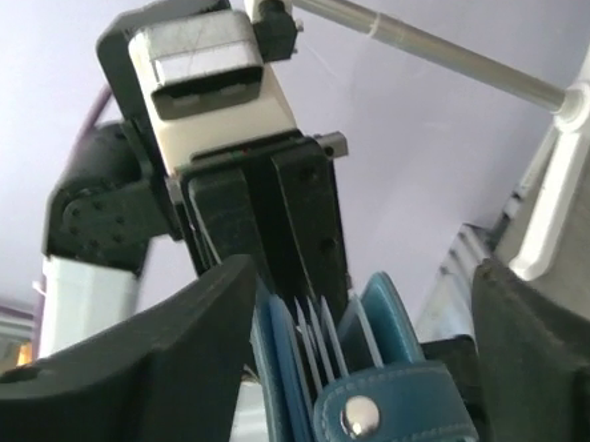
the blue leather at (x=412, y=389) left/right of gripper = right
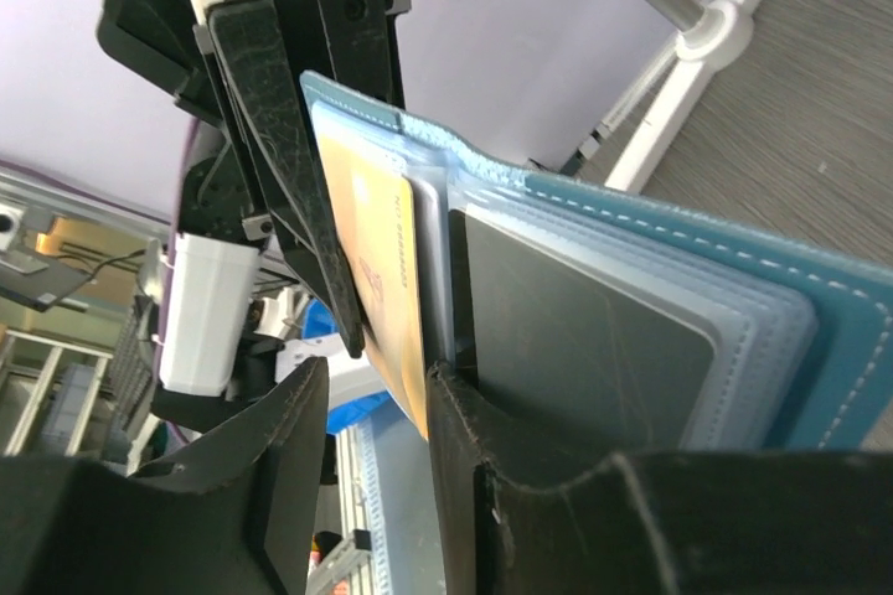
the card holder at (x=827, y=303) left/right of gripper = right
